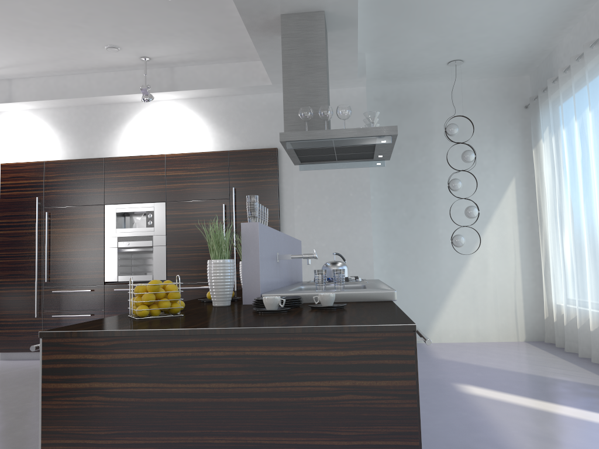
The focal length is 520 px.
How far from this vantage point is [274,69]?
5.64 m

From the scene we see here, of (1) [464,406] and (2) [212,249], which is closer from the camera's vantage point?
(2) [212,249]

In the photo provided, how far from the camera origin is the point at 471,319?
22.2 feet

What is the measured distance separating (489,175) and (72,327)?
610 cm

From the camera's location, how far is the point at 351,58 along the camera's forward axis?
213 inches

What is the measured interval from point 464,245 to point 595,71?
2661 mm

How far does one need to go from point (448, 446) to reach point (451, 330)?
13.1 feet

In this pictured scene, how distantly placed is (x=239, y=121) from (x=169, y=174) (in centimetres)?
108

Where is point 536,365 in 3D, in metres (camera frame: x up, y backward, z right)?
(-1.40, -5.14, 2.35)

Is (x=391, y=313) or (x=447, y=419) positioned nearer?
(x=391, y=313)

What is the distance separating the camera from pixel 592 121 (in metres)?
4.95

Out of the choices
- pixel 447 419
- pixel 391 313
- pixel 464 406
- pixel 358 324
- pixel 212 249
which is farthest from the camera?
pixel 464 406

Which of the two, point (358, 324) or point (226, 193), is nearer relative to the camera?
point (358, 324)

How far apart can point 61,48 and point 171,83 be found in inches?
48.5

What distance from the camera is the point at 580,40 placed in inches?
212

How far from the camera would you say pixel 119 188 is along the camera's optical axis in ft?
21.2

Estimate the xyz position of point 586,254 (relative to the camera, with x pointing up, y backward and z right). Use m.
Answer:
(-0.30, -5.23, 2.89)

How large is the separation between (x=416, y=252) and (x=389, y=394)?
5.42 metres

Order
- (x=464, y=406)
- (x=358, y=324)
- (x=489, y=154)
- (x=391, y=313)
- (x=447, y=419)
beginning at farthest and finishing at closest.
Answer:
(x=489, y=154), (x=464, y=406), (x=447, y=419), (x=391, y=313), (x=358, y=324)

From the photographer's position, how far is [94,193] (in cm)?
650

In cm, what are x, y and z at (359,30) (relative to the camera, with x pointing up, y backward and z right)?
(204, -543, 63)

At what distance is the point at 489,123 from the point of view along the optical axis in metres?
6.94

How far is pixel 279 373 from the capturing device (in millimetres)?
1688
